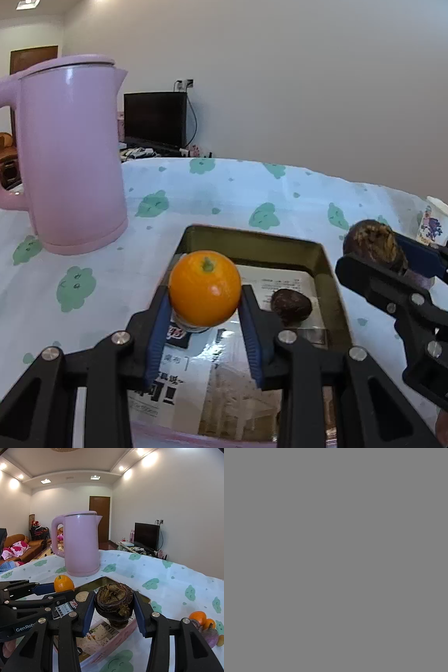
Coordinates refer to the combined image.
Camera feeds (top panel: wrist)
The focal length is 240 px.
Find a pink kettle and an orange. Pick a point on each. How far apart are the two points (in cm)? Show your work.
Pink kettle: pixel (67, 152), depth ≈ 21.2 cm
Orange: pixel (205, 287), depth ≈ 9.9 cm
Gap across the image ≈ 17.9 cm
Depth gap = 21.2 - 9.9 = 11.3 cm
Total distance = √(gap across the image² + depth gap²) = √(17.9² + 11.3²) = 21.2 cm
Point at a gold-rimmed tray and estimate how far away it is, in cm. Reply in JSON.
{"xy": [326, 273], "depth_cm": 20.5}
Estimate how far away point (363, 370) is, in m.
0.054
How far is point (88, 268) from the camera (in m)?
0.240
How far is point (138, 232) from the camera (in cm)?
31.0
